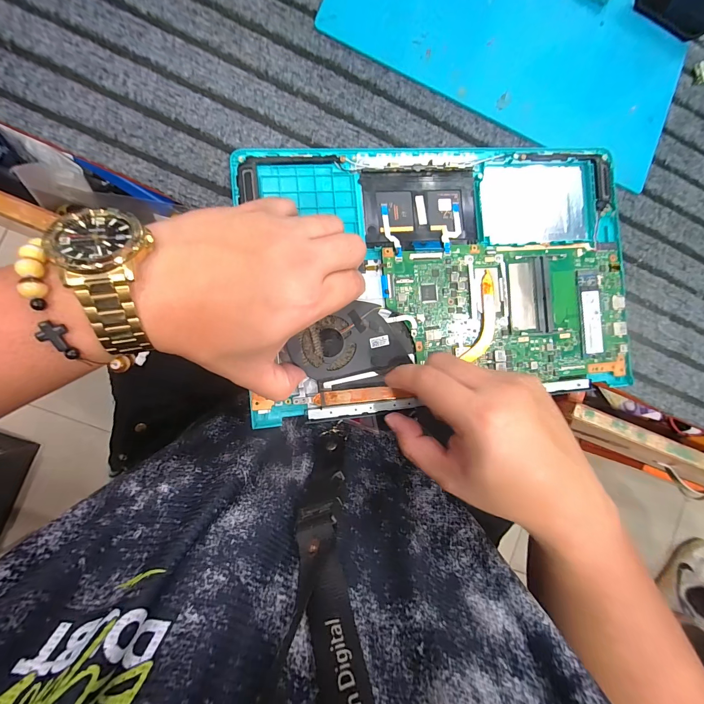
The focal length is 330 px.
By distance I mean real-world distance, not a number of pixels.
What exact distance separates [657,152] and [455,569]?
44.7 cm

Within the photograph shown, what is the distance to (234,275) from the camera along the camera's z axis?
17.4cm

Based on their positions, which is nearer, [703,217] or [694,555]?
[703,217]

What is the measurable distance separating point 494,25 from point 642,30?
6.57 inches

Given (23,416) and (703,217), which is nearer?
(703,217)

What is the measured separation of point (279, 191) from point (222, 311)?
15.4 centimetres

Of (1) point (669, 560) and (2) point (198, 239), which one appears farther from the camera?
(1) point (669, 560)

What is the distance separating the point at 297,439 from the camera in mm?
299

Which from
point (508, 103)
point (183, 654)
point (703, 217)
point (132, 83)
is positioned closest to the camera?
point (183, 654)

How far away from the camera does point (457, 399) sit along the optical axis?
0.206m

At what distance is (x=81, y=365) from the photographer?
0.166m

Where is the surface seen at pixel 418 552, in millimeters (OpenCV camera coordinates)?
(48, 146, 237)

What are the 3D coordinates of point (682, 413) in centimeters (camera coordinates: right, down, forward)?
(34.1, 6.4, 33.7)

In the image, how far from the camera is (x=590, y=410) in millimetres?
325

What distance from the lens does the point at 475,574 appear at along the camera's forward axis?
0.802 feet

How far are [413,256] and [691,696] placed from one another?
37.4 centimetres

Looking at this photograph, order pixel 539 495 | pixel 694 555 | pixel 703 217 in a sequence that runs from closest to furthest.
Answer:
pixel 539 495
pixel 703 217
pixel 694 555

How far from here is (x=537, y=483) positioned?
195mm

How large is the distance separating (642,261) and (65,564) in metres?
0.506

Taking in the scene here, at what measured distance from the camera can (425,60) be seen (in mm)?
300

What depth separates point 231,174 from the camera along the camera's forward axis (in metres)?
0.271

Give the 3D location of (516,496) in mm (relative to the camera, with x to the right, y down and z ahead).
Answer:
(100, 88, 199)

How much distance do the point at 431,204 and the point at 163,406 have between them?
38.5cm
